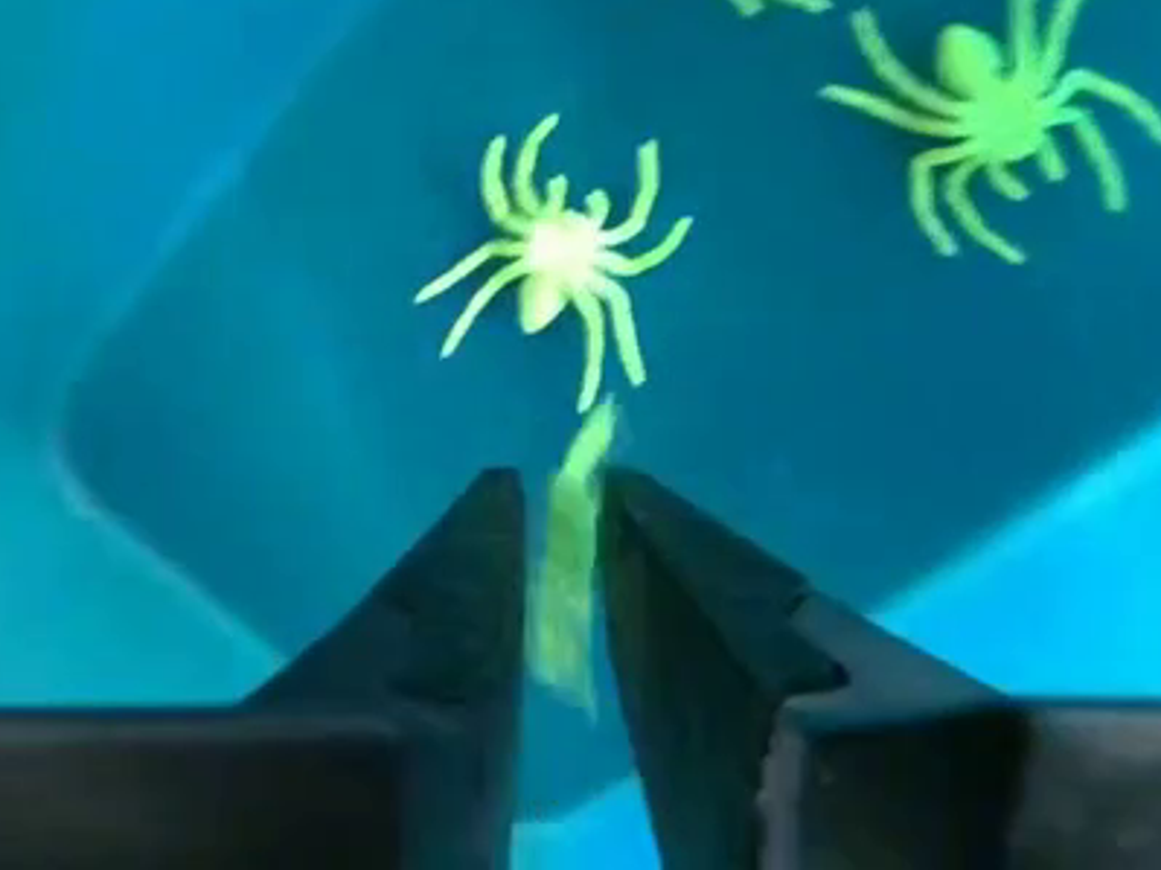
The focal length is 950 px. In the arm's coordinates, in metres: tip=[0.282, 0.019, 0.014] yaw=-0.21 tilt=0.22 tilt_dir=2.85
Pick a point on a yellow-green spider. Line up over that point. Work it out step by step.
Yellow-green spider: at (565, 263)
Going straight down, the gripper lands at: (595, 432)
Offset right in the image ≈ -0.004 m
Offset up in the image ≈ 0.024 m
Image right, in the arm's axes = (cos(yaw), sin(yaw)) = (cos(-0.21), sin(-0.21)) = (0.978, -0.208)
Image up, in the arm's axes = (-sin(yaw), cos(yaw)) = (0.208, 0.978)
Move = offset right * image right + offset up * image up = -0.004 * (0.978, -0.208) + 0.024 * (0.208, 0.978) = (0.001, 0.024) m
New position = tip + move = (0.282, 0.019) + (0.001, 0.024) = (0.283, 0.043) m
Distance to move = sqrt(0.001^2 + 0.024^2) = 0.024 m
Lined up before moving (within 0.02 m)? 0.024 >= 0.02, so no
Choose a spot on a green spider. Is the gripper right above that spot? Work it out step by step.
Green spider: at (1005, 100)
Going straight down, the gripper lands at: (595, 432)
Offset right in the image ≈ 0.045 m
Offset up in the image ≈ 0.044 m
Image right, in the arm's axes = (cos(yaw), sin(yaw)) = (cos(-0.21), sin(-0.21)) = (0.978, -0.208)
Image up, in the arm's axes = (-sin(yaw), cos(yaw)) = (0.208, 0.978)
Move = offset right * image right + offset up * image up = 0.045 * (0.978, -0.208) + 0.044 * (0.208, 0.978) = (0.053, 0.034) m
New position = tip + move = (0.282, 0.019) + (0.053, 0.034) = (0.335, 0.053) m
Distance to move = sqrt(0.053^2 + 0.034^2) = 0.063 m
Lined up (within 0.02 m)? 0.063 >= 0.02, so no
